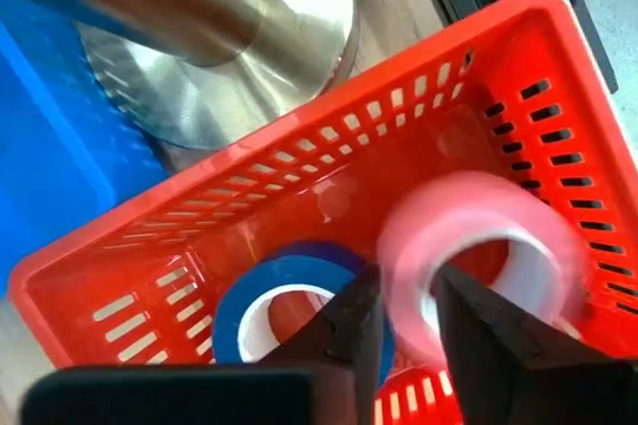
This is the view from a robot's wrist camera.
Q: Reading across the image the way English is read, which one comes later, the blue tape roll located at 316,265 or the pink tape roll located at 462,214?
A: the pink tape roll
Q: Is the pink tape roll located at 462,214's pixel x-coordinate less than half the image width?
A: no
